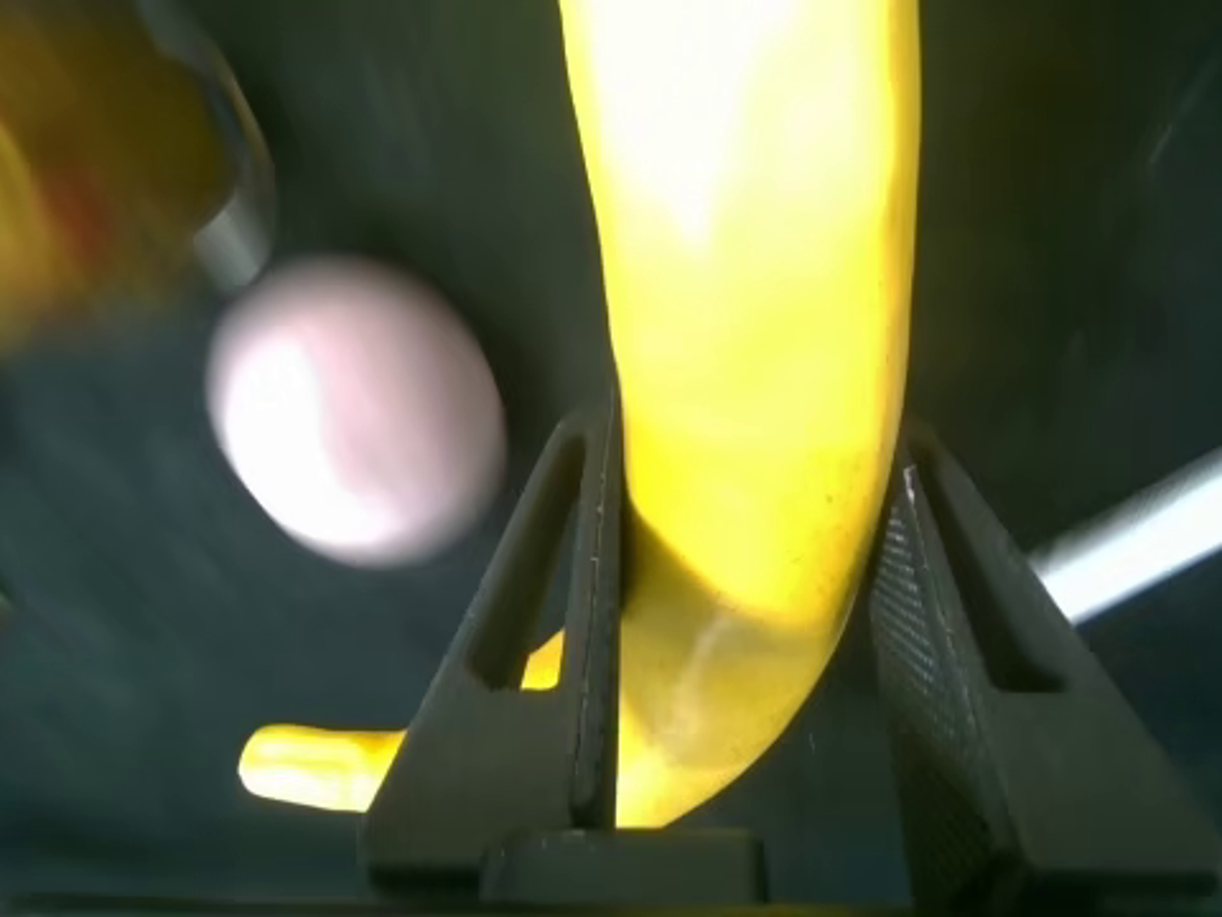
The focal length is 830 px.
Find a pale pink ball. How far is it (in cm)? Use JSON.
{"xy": [352, 385], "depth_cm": 18.4}
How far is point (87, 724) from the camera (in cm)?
30.9
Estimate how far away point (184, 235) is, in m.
0.195
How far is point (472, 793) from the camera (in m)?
0.067
